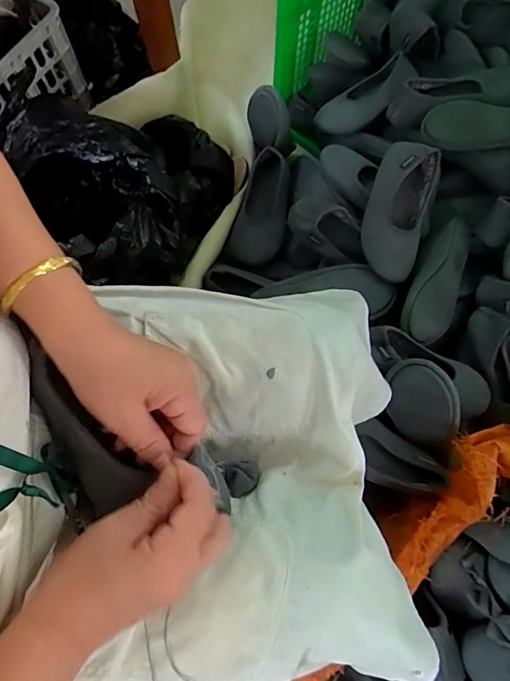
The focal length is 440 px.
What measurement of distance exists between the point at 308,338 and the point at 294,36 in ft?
2.44

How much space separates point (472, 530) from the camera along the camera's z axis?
614 millimetres

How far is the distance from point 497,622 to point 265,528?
40.1 centimetres

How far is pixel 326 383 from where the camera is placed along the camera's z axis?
1.244 feet

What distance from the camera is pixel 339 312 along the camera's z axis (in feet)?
1.40

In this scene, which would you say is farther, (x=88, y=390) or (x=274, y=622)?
(x=274, y=622)

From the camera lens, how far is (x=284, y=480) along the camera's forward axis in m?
0.41

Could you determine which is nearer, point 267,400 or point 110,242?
point 267,400

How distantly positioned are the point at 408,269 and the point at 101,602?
2.083 feet

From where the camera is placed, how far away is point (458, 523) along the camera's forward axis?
57.4cm

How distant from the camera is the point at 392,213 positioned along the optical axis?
0.71m

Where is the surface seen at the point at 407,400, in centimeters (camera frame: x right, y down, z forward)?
(21.7, 8.5, 62.0)

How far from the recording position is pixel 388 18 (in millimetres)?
856

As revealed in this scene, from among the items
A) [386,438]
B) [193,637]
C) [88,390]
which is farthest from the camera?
[386,438]

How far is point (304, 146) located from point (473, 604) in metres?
0.92

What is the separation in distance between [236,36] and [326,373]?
1.11 meters

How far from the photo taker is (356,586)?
0.33 metres

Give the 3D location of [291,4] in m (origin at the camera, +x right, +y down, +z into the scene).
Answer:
(0.067, -0.610, 0.792)

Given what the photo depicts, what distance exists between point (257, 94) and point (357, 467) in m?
0.66

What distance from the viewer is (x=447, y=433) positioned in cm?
62.2

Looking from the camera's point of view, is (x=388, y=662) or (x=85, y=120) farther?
(x=85, y=120)

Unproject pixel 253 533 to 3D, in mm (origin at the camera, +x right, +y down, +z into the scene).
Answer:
(-1, 153, 346)

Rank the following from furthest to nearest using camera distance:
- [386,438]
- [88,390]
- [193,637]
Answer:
1. [386,438]
2. [193,637]
3. [88,390]
